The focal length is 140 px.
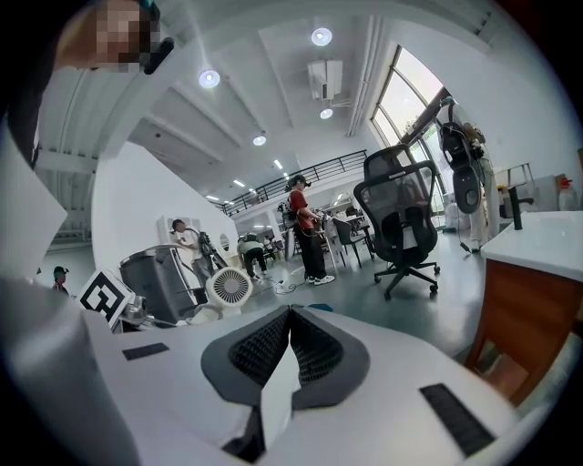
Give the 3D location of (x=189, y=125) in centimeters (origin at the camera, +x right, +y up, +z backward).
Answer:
(-384.0, 414.9, -357.1)

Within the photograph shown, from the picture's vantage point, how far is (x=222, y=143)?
4.91 m

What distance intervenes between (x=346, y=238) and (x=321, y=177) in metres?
4.81

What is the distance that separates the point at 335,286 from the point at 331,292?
0.15m

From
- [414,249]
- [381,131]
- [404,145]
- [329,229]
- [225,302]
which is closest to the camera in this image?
[225,302]

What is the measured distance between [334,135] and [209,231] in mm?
6573

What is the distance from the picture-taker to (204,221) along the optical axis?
10.084 feet

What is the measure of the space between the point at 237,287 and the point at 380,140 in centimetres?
682.5

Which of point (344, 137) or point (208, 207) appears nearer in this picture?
point (208, 207)

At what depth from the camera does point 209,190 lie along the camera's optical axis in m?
6.18

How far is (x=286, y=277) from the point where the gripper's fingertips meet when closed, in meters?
2.68

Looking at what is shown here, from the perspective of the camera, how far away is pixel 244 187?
6.47 metres

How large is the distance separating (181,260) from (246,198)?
18.132 ft

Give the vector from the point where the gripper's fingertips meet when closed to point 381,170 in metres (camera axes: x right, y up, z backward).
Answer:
(0.511, 0.421, -0.547)

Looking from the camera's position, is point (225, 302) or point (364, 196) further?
point (364, 196)

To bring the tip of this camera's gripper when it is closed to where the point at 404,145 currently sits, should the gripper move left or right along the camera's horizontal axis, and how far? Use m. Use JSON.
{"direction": "right", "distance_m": 0.634}

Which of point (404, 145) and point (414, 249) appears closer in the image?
point (404, 145)

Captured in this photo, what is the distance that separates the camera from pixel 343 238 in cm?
179.8

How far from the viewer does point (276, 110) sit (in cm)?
438.1

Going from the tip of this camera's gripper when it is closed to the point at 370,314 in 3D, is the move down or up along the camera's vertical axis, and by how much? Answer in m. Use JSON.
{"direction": "down", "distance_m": 0.536}

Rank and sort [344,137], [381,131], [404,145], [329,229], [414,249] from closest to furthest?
[404,145] → [414,249] → [329,229] → [381,131] → [344,137]

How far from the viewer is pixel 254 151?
5566mm

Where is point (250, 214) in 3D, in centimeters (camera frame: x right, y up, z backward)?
(-192.3, 96.1, -604.3)

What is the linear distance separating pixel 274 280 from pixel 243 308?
39.67 inches

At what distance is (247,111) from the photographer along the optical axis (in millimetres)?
4143

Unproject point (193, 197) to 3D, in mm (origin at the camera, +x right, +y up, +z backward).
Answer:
(-2494, 972, -2959)

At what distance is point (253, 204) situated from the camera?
248.13 inches
